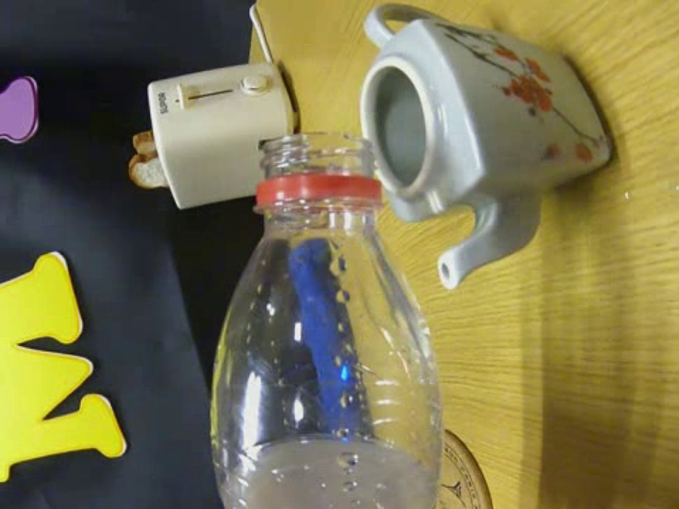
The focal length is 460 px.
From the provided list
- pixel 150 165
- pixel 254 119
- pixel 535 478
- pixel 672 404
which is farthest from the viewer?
pixel 150 165

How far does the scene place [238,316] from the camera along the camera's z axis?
0.10 metres

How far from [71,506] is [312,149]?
713mm

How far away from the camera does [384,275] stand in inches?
4.23

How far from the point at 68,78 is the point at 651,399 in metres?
0.85

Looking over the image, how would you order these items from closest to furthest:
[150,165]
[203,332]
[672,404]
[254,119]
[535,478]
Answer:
[672,404], [535,478], [254,119], [150,165], [203,332]

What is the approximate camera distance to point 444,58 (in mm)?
131

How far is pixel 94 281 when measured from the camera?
1.849 feet

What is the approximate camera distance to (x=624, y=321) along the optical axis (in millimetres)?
152

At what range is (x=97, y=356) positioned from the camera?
54.2 cm

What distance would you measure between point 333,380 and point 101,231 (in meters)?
0.59

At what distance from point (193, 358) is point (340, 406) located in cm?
52.2

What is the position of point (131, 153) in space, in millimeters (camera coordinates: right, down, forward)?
(-304, -187, 619)

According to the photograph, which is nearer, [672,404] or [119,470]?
[672,404]

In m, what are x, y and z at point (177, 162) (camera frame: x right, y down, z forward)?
(-0.156, -0.110, 0.423)

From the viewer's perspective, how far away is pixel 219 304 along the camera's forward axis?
0.59m

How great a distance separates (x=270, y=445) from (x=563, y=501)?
0.18 m

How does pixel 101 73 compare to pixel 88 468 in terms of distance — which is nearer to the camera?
pixel 88 468

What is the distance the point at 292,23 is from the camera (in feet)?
1.49

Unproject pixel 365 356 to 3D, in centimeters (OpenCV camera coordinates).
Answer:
(0.6, 2.5, 9.6)

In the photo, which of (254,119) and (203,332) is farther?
(203,332)

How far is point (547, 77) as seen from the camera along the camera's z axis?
14.4cm

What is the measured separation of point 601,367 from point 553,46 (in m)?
0.16
